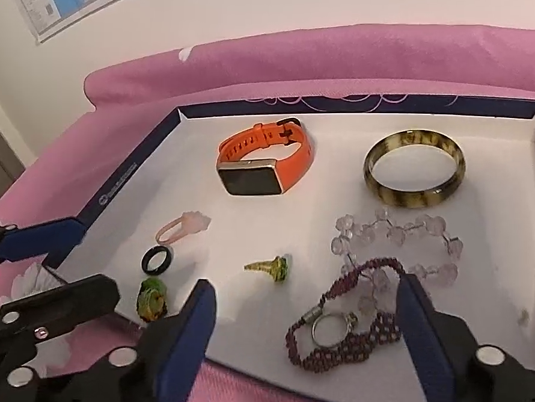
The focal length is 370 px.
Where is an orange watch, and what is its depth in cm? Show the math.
Location: (243, 177)
Opposite edges: (216, 168), (312, 151)
Size in pixels = sqrt((312 - 216)**2 + (168 - 151)**2) = 97 px
Physical size ~ 6.3 cm
Depth = focal length * physical size / size in pixels = 370 * 6.3 / 97 = 24.0 cm
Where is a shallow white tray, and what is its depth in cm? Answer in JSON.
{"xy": [511, 294], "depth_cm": 14.4}
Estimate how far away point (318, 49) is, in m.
0.321
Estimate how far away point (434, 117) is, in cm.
22.4
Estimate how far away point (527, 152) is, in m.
0.199
